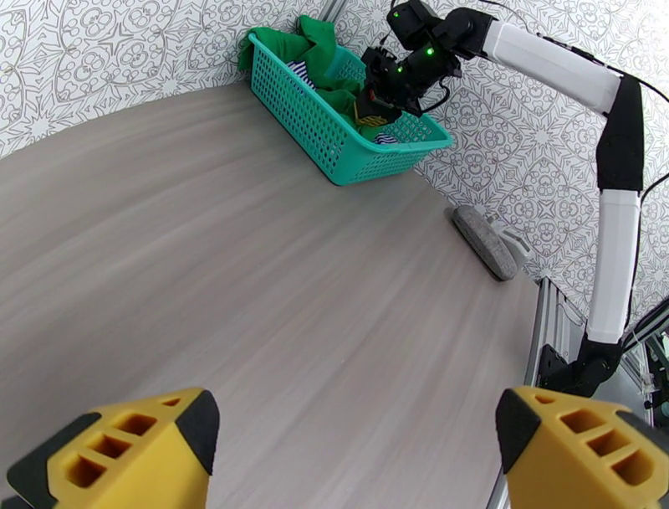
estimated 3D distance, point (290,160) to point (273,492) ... 47 cm
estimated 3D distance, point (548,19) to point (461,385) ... 67 cm
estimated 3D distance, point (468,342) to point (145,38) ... 65 cm
